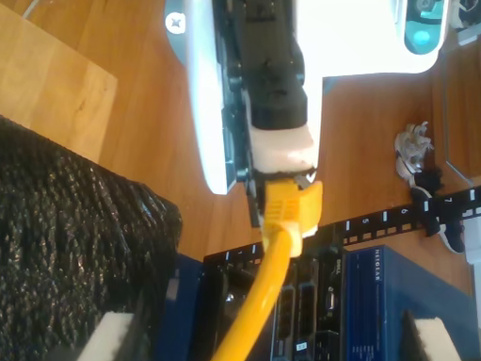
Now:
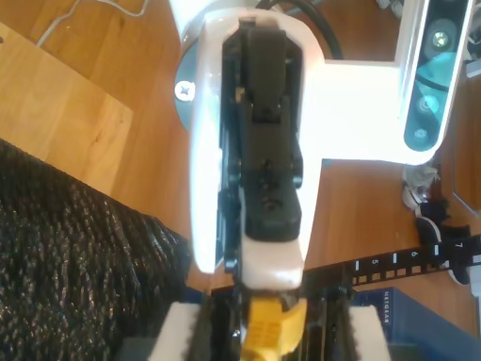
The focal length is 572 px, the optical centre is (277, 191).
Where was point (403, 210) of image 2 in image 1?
[397, 181]
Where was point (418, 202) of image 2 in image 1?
[412, 172]
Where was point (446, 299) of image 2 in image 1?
[441, 267]
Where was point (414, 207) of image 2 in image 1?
[408, 177]
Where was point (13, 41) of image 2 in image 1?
out of view
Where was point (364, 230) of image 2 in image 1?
[359, 201]
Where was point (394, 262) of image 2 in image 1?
[384, 220]
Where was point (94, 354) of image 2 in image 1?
[86, 319]
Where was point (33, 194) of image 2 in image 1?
[16, 160]
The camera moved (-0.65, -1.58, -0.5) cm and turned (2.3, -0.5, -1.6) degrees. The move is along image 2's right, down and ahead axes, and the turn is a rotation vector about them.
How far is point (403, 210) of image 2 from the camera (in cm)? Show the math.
Match in image 1: (397, 181)
Lens distortion: small
Without the rotation = (397, 181) rotated by (-2.3, 0.5, 1.6) degrees = (402, 207)
Parallax in y = 207 − 210 = -3 px, too small to triangulate
Depth by eye ≈ 288.1 cm
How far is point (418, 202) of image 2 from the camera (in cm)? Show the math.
Match in image 1: (412, 172)
Lens distortion: small
Without the rotation = (412, 172) rotated by (-2.3, 0.5, 1.6) degrees = (417, 199)
Parallax in y = 199 − 202 = -3 px, too small to triangulate
Depth by eye ≈ 292.5 cm
